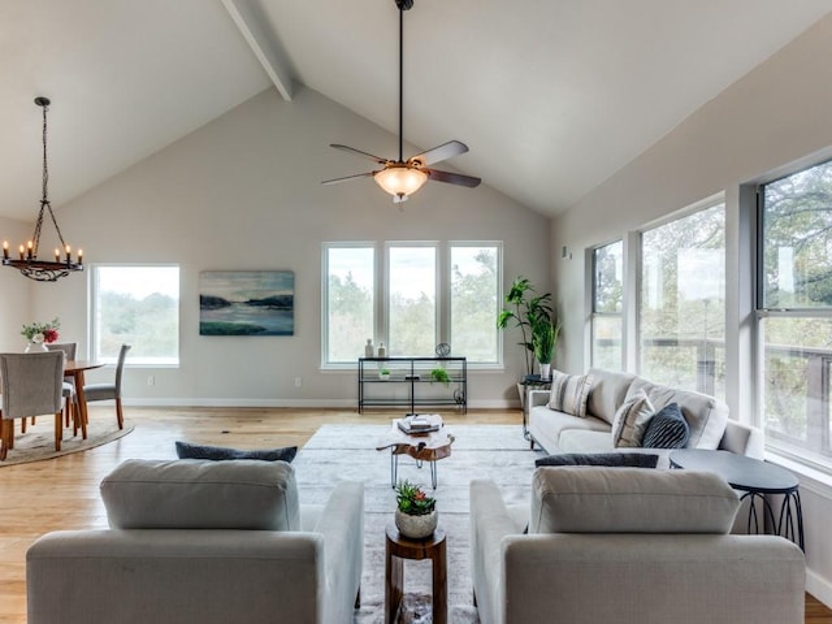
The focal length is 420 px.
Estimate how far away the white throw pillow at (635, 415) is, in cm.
259.4
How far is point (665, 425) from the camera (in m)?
2.354
